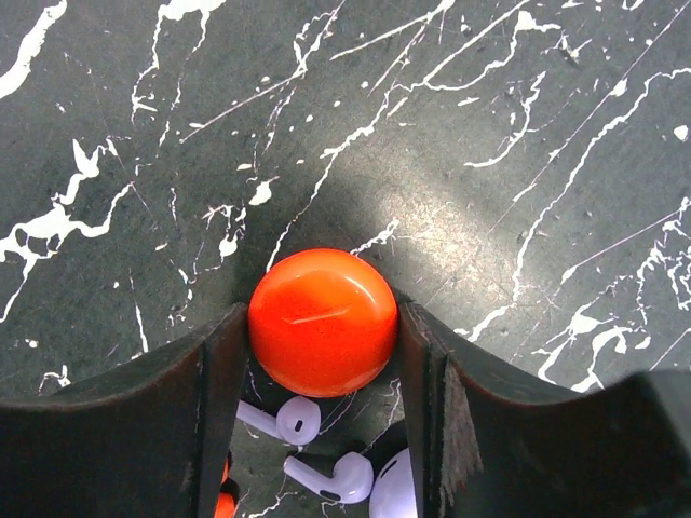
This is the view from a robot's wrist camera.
how far is the spot at pixel (x=180, y=55) from the spot at pixel (x=121, y=42) in real life
[mm] Roughly is fine. Just the number.
=> 20
Need depth of the spot at pixel (x=297, y=121) from the camera. [mm] Roughly is fine. Just the number.
=> 145
Give me the depth of the spot at pixel (x=224, y=48). [mm] Roughly is fine. Just the number.
=> 142
Say which is nearer to the lens: the spot at pixel (x=446, y=425) or the spot at pixel (x=121, y=42).
=> spot at pixel (x=446, y=425)
what is distance of the spot at pixel (x=180, y=55) to the camera
[mm] Roughly is fine. Just the number.
=> 142
Is the spot at pixel (x=468, y=25) less than 60 mm away from where the picture was taken? Return a boolean.
=> false
Judge whether the spot at pixel (x=308, y=179) lies more than 200 mm away from the camera. Return a boolean.
=> false
